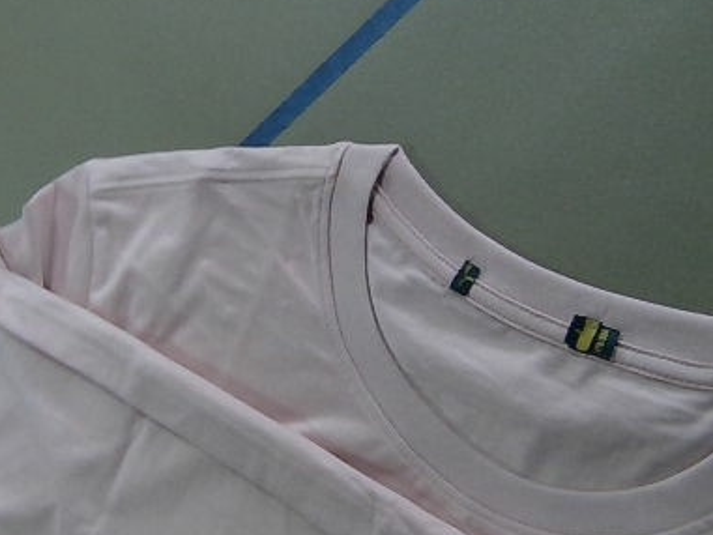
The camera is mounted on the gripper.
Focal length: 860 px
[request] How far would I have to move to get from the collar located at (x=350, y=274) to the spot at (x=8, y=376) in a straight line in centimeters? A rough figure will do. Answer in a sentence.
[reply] The collar located at (x=350, y=274) and the spot at (x=8, y=376) are 19 cm apart.
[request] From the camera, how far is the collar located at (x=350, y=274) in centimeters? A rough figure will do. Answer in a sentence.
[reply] From where the picture was taken, the collar located at (x=350, y=274) is about 35 cm away.
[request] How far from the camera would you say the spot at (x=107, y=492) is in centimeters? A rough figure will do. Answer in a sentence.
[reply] From where the picture was taken, the spot at (x=107, y=492) is about 39 cm away.
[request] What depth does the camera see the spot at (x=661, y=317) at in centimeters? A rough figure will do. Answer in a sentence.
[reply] From the look of it, the spot at (x=661, y=317) is 30 cm from the camera.
